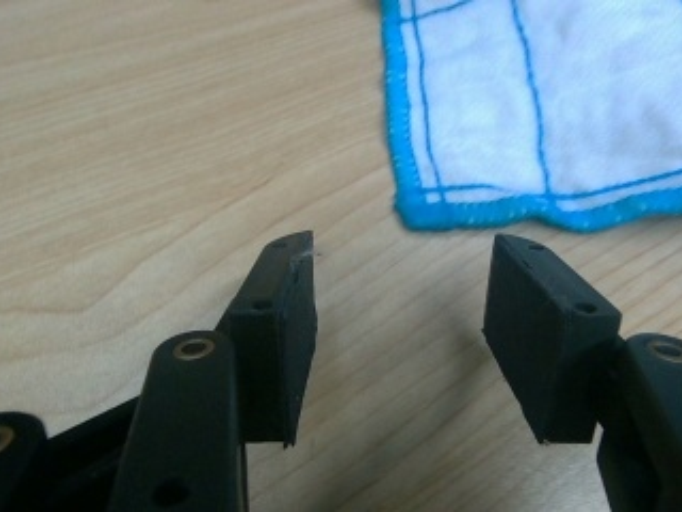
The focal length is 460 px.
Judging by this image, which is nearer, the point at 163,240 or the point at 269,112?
the point at 163,240

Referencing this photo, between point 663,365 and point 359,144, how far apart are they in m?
0.102

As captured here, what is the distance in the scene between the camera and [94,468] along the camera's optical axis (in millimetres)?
62

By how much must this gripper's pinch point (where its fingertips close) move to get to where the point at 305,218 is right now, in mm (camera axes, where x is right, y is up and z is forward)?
(-24, 18, 16)

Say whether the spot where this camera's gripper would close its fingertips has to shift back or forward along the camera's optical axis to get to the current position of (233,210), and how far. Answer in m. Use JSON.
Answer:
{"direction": "forward", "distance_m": 0.018}

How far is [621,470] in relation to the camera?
2.47 inches

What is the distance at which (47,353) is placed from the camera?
11.3 cm

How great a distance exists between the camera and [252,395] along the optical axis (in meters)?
0.075

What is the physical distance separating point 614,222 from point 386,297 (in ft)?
0.211

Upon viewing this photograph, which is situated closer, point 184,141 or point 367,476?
point 367,476

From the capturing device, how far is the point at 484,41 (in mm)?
146

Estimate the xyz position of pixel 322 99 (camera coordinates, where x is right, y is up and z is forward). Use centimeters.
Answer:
(-0.6, 5.1, 15.2)

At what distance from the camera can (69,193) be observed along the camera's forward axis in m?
0.136

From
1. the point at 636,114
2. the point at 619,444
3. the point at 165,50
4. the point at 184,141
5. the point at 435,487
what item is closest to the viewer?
the point at 619,444

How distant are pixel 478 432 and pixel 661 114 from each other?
96 millimetres

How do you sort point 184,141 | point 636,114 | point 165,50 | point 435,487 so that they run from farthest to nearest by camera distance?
point 165,50 → point 184,141 → point 636,114 → point 435,487

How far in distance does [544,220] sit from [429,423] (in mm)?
63

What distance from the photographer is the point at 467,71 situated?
0.473ft

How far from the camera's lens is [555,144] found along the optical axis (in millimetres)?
129

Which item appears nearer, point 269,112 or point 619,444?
point 619,444

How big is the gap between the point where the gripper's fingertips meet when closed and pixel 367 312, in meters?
0.010

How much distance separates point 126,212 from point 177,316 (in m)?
0.037

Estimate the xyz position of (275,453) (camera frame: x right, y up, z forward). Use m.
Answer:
(-0.014, -0.043, 0.100)

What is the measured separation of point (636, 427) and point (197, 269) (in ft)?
0.332

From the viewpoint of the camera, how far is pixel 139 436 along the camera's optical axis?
54mm

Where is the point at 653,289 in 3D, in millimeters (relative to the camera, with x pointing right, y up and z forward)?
(81, -9, 116)

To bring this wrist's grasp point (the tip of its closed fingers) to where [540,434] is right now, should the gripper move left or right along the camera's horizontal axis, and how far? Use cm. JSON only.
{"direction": "right", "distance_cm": 1.9}
